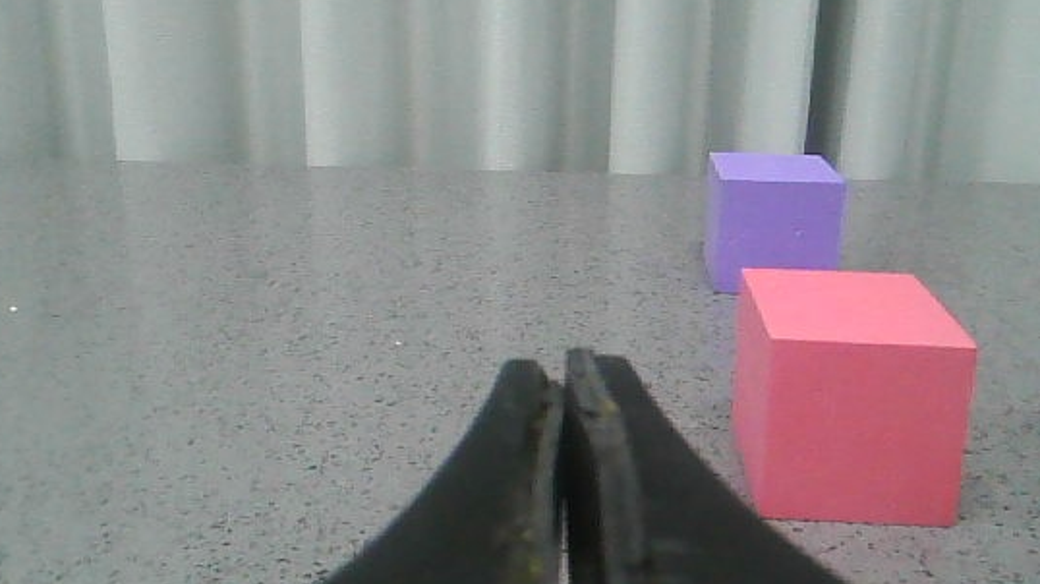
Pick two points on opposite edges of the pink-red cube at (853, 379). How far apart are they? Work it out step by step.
True span ≈ 8.1 cm
Edge pixels: (847, 521), (859, 274)
Span in the image = sqrt((859 - 847)^2 + (521 - 274)^2) = 247 px
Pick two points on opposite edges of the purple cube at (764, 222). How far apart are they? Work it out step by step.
True span ≈ 6.5 cm
Edge pixels: (708, 222), (841, 222)
Span in the image = 841 - 708 = 133 px
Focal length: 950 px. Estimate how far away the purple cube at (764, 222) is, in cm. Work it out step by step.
Distance from the camera = focal length * true span / span in the image = 950 * 6.5 / 133 = 46.4 cm
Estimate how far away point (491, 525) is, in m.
0.078
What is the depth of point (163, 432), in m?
0.339
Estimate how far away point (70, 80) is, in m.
0.744
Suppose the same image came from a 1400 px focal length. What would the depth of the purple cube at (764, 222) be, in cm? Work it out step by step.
Distance from the camera = focal length * true span / span in the image = 1400 * 6.5 / 133 = 68.4 cm
